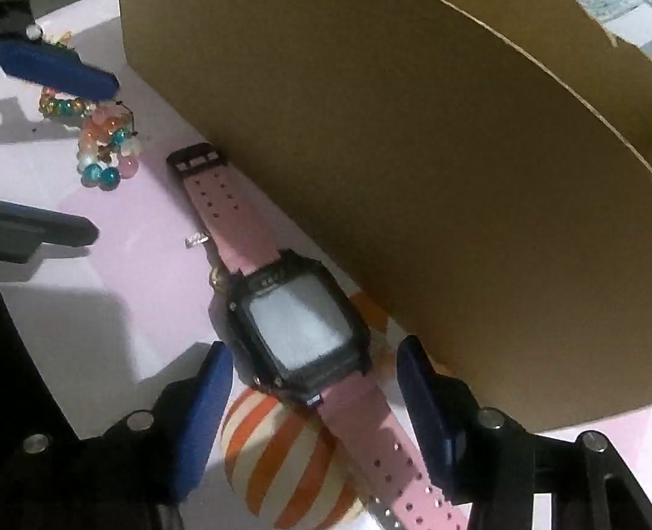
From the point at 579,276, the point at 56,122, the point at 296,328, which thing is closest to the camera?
the point at 579,276

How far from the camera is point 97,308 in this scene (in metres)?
0.139

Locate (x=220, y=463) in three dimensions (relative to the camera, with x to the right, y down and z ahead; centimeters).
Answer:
(-3.9, 7.5, 12.3)

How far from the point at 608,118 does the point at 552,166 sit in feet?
0.733

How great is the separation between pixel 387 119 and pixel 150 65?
0.170 m

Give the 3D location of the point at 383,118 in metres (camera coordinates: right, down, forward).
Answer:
(0.016, -0.041, 0.098)

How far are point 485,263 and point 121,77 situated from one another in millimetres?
246

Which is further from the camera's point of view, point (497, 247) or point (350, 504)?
point (350, 504)

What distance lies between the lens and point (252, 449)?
0.128 meters

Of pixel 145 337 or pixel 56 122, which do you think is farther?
pixel 56 122

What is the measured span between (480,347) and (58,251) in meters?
0.187

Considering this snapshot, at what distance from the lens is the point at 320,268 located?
14.6cm

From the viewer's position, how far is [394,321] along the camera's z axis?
6.46 inches

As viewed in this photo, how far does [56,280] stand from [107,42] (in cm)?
20.6

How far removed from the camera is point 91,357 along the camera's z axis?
0.130 m

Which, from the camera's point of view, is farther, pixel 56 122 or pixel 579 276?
pixel 56 122

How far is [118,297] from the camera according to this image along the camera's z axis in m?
0.144

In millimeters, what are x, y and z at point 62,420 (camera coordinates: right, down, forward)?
(-105, 64, 115)

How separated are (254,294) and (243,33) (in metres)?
0.095

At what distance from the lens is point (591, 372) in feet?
0.305

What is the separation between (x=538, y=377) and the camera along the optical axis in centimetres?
11.4

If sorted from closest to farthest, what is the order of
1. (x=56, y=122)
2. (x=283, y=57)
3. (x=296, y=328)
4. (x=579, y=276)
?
(x=579, y=276), (x=283, y=57), (x=296, y=328), (x=56, y=122)

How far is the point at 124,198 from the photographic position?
16.5 centimetres
